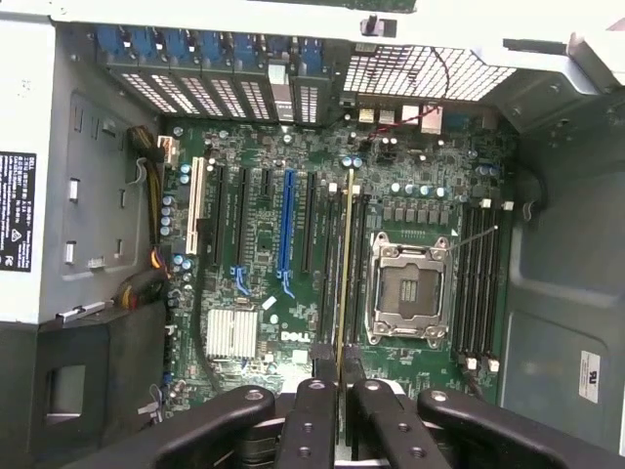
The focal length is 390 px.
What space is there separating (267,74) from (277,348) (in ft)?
0.767

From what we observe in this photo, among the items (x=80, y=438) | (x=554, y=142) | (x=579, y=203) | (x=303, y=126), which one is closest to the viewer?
(x=80, y=438)

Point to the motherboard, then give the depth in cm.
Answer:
(259, 249), 35.5 cm

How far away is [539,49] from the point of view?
0.724ft

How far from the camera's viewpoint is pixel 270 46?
23.8cm

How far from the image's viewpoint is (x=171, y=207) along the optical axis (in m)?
0.351

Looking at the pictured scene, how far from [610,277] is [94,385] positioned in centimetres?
33.1

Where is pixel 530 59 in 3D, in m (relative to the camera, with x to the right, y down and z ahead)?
(0.125, -0.103, 0.217)

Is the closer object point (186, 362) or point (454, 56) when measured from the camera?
point (454, 56)

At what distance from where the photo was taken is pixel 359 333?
35.5 cm

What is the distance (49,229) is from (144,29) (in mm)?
128

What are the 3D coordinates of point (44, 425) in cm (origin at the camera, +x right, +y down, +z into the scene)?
(-15.1, 10.5, 21.4)

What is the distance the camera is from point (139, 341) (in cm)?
28.1

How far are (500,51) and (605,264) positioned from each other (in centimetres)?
15.3

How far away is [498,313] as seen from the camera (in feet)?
1.169

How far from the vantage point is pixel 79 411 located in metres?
0.228

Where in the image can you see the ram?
(344, 265)

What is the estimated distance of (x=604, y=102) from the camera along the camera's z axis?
228 millimetres

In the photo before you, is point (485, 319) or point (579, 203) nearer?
point (579, 203)
